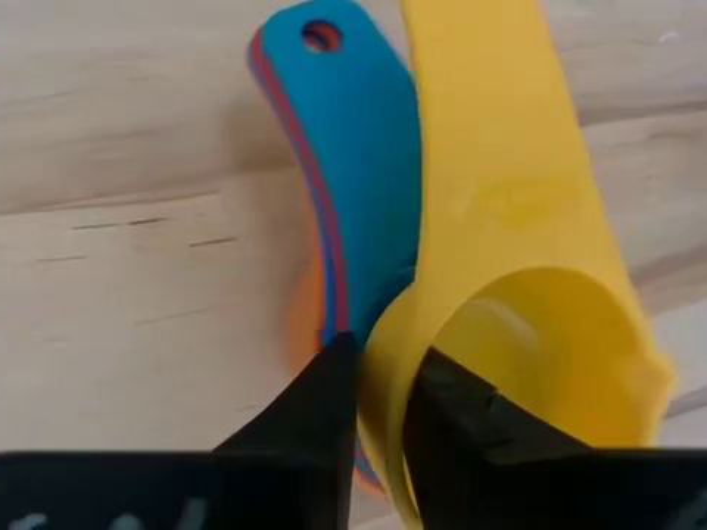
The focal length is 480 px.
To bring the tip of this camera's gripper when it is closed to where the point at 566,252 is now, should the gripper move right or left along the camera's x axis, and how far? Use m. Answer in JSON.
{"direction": "right", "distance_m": 0.037}

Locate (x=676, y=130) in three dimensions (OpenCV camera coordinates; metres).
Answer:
(0.155, -0.065, 0.235)

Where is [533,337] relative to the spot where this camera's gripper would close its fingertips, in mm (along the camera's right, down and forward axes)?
(38, -1, 9)

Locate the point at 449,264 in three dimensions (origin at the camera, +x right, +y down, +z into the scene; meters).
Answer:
(0.017, 0.000, 0.088)

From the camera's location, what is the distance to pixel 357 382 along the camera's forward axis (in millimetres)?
89

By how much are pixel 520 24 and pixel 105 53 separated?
12.4 centimetres

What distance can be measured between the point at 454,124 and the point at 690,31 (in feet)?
0.718

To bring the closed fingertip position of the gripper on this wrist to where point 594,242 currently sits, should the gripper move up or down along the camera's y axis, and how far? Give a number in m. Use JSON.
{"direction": "up", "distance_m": 0.024}

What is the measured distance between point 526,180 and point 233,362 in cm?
11.7

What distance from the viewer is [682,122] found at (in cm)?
23.5

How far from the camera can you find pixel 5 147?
0.458 ft

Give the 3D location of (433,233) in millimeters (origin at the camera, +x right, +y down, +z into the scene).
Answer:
(14, -6, 87)

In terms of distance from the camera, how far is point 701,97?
23.9 centimetres

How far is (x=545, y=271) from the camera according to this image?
9.9 cm

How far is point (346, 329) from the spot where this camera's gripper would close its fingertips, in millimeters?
9

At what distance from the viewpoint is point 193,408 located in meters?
0.164

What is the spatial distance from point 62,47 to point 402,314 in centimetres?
13.6

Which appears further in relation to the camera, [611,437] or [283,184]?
[283,184]

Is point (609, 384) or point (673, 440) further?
point (673, 440)

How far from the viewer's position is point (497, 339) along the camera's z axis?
11.8 cm

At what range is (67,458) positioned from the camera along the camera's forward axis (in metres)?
0.034

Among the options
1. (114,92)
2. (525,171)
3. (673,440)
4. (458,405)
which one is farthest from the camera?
(673,440)

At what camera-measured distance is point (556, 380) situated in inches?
4.65

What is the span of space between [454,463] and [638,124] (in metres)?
0.217

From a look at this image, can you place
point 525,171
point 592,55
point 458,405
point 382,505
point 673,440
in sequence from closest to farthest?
point 458,405, point 525,171, point 382,505, point 592,55, point 673,440

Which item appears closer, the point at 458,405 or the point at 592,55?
the point at 458,405
